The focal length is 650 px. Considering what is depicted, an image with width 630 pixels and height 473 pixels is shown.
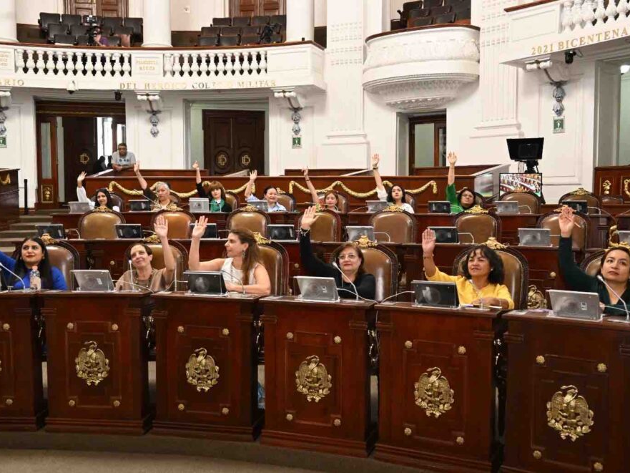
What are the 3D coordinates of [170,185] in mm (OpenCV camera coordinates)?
(-2200, -773, 9894)

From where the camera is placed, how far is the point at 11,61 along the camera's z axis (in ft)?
39.1

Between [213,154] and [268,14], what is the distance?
3.43 meters

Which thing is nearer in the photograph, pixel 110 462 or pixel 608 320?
pixel 608 320

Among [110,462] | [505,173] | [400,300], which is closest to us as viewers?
[110,462]

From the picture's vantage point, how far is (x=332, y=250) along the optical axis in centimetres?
534

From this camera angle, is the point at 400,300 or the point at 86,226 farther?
the point at 86,226

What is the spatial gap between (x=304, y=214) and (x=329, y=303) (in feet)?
3.30

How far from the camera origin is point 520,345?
2.65 metres

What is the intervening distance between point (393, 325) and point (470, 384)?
1.35 feet

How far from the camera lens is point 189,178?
9823 millimetres

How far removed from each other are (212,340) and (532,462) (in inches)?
60.2

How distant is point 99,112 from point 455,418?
12377mm

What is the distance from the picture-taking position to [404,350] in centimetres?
284

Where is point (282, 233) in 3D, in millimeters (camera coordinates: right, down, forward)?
(-274, -24, 5411)

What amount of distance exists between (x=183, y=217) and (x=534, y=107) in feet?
21.6

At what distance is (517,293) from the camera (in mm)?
3684

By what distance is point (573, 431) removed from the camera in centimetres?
248

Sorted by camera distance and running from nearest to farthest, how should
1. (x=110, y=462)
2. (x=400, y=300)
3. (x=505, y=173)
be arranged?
(x=110, y=462), (x=400, y=300), (x=505, y=173)

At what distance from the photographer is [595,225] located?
595 centimetres

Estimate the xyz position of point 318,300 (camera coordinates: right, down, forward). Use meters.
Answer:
(0.02, 0.30, 3.00)

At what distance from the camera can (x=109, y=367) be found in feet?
10.6

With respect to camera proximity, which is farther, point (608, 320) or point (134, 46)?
point (134, 46)
